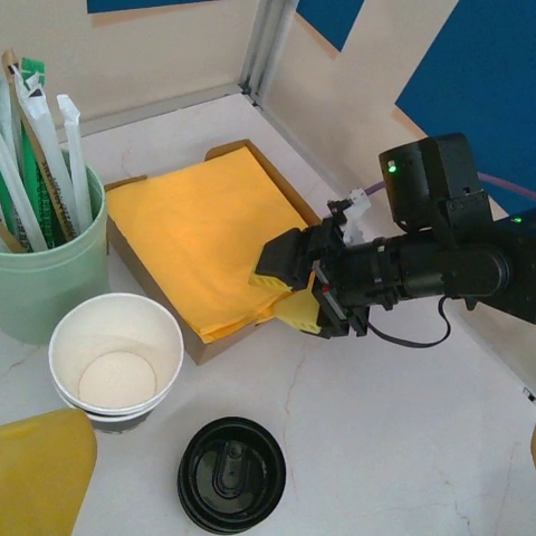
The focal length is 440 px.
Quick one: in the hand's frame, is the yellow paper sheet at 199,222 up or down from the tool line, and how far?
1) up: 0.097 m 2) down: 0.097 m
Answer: 2
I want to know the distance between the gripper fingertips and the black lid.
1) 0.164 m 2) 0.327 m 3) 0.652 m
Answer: 2
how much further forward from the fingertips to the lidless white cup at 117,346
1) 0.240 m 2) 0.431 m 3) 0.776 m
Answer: 1
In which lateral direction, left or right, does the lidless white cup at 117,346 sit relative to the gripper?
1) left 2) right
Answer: 1
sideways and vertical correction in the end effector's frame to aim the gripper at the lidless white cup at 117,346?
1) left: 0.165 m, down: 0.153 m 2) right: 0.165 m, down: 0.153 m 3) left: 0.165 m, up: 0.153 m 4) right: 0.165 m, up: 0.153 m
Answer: 1
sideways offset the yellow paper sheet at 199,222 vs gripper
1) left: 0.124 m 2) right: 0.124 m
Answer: 1
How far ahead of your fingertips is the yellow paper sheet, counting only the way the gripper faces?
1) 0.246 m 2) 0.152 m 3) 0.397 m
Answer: 3
